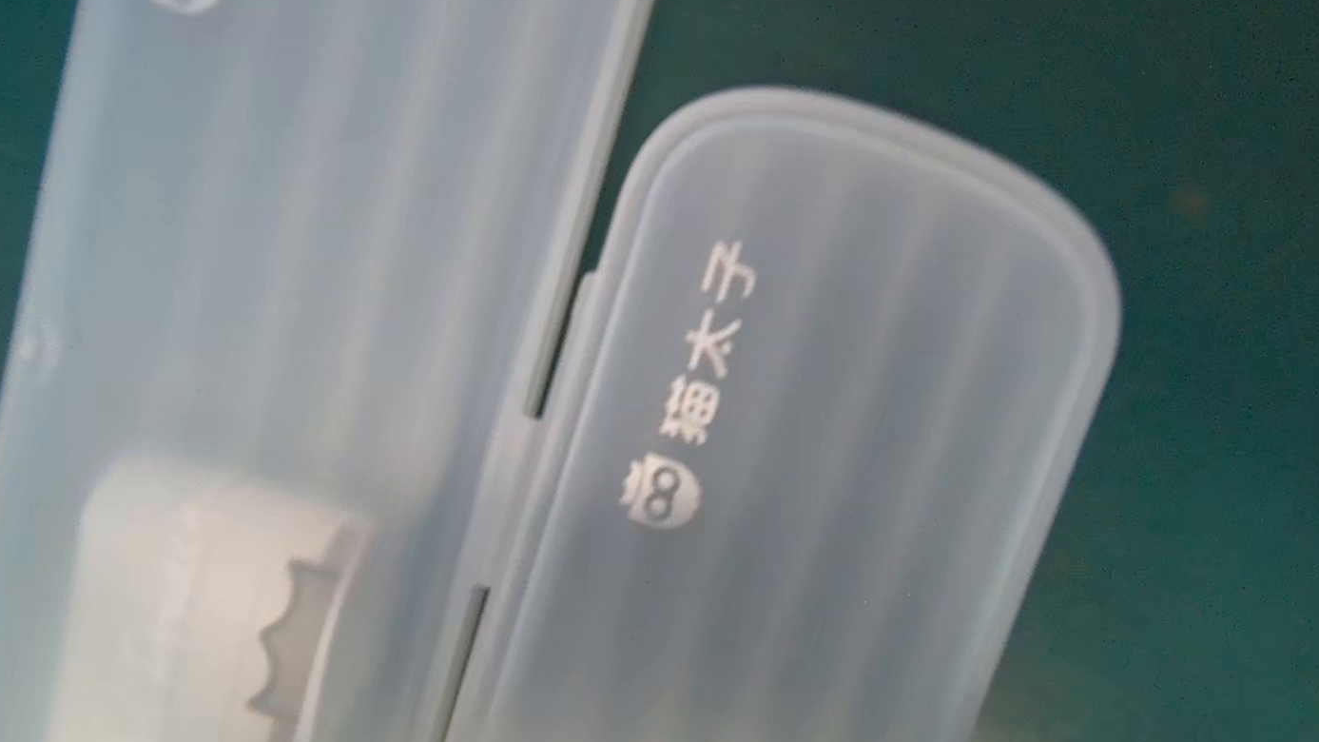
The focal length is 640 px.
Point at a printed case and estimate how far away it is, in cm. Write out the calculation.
Location: (799, 543)
Edge pixels: (17, 322), (1049, 520)
Span in pixels = sqrt((1049 - 17)^2 + (520 - 322)^2) = 1051 px
Real span: about 16.9 cm
Depth = focal length * real span / span in pixels = 640 * 16.9 / 1051 = 10.3 cm
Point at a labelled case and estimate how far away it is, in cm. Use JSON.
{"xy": [314, 299], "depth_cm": 10.0}
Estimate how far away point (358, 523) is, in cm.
10.0
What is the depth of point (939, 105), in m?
0.10
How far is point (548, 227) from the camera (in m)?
0.10
